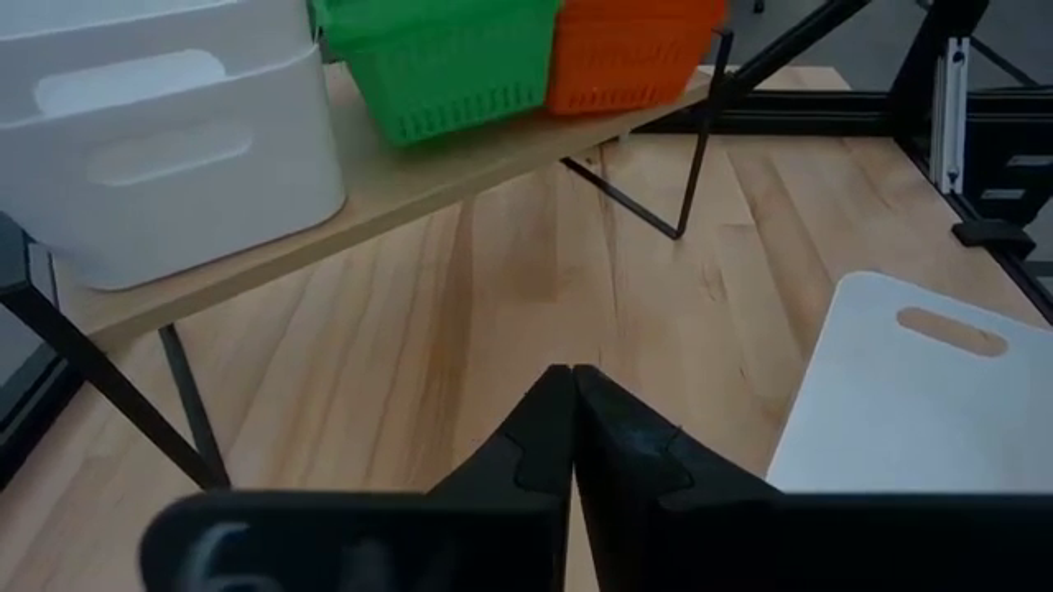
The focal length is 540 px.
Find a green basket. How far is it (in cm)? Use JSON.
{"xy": [445, 56], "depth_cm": 24.6}
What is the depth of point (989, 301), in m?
0.43
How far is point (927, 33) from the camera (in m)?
0.53
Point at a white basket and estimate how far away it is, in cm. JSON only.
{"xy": [152, 183], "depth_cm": 20.5}
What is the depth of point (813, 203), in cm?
51.8
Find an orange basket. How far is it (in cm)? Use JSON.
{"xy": [630, 48], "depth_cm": 30.9}
